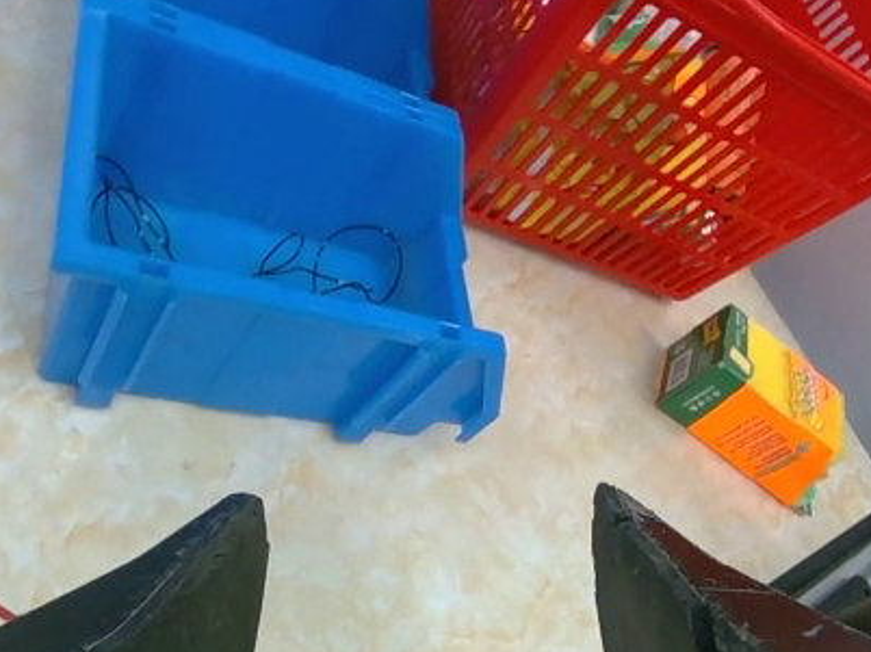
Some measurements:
(1) For a two-finger grasp, how wide is the blue bin at (258, 248)?
A) 179 millimetres
B) 274 millimetres
C) 419 millimetres
D) 641 millimetres
Solution: A
(2) Estimate how far from the lens the blue bin at (258, 248) is.
A) 498 millimetres
B) 49 millimetres
C) 230 millimetres
D) 106 millimetres
Solution: A
(3) How far is it from the red basket at (677, 107) over to the blue bin at (258, 248)?
A) 265 millimetres
B) 145 millimetres
Solution: A
